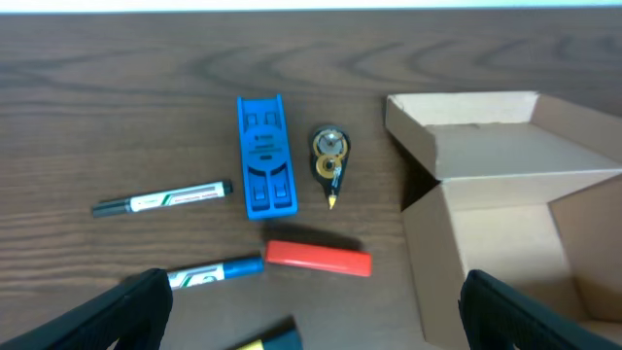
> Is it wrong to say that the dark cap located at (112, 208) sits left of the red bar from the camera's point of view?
No
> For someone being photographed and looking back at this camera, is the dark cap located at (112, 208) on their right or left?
Right
